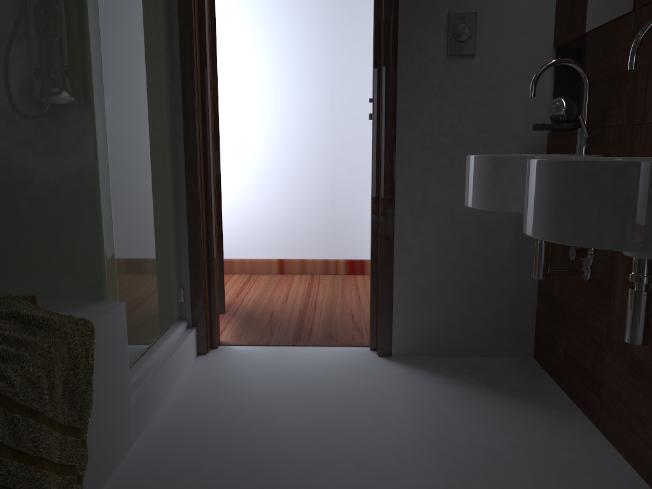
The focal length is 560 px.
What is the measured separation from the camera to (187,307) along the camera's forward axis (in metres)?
2.43

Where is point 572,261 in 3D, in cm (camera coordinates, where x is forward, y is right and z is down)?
(201, 88, 6)

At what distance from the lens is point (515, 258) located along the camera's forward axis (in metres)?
2.35

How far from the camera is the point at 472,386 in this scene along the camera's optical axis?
2140 millimetres

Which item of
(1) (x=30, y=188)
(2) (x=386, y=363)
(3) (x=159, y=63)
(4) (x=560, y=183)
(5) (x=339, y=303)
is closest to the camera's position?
(4) (x=560, y=183)

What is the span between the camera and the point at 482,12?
219 centimetres

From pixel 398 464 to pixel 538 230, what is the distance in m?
0.82

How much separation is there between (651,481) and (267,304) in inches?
84.1

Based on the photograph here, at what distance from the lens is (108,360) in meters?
1.53

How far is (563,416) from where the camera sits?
1.90 m

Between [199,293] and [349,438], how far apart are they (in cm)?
98

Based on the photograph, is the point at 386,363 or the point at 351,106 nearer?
the point at 386,363

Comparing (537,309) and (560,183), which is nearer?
(560,183)

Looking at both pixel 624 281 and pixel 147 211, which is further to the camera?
pixel 147 211

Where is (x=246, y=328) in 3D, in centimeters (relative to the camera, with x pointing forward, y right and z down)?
(281, -40, 42)

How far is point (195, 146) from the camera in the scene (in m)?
2.31

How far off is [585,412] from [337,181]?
237 cm

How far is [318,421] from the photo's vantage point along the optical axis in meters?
1.87

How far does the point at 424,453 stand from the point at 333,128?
2.59m

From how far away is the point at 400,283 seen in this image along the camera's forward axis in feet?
7.83

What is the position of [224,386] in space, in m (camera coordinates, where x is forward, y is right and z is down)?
(2.14, -0.39, 0.54)

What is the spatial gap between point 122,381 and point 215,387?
0.55 metres

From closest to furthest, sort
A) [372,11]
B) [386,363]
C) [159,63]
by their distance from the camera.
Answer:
[159,63] → [386,363] → [372,11]
